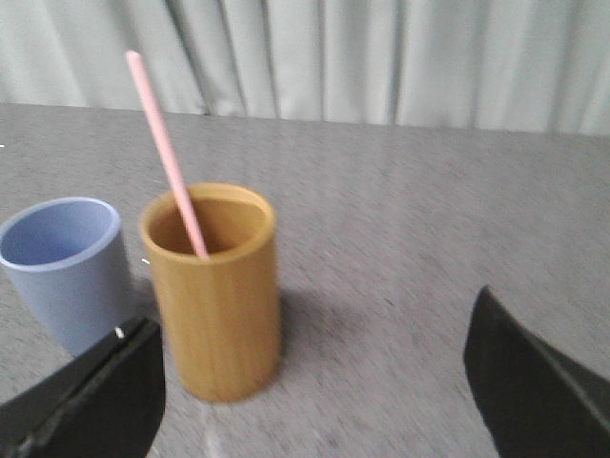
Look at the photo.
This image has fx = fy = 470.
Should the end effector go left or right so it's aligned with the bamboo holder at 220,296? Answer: Left, that's it.
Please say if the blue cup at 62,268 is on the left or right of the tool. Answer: It's left for the blue cup at 62,268.
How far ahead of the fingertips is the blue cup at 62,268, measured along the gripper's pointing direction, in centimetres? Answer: 16.6 centimetres ahead.
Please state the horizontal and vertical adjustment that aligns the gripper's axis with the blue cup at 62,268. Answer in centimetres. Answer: Aligning the claw with the blue cup at 62,268 in gripper coordinates takes 15.3 centimetres to the left and 6.2 centimetres down.
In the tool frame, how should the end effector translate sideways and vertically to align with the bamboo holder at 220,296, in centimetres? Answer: It's 5.2 centimetres to the left and 6.8 centimetres down in the gripper's frame.
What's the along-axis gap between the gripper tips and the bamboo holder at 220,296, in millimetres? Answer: I'd say 143 millimetres.
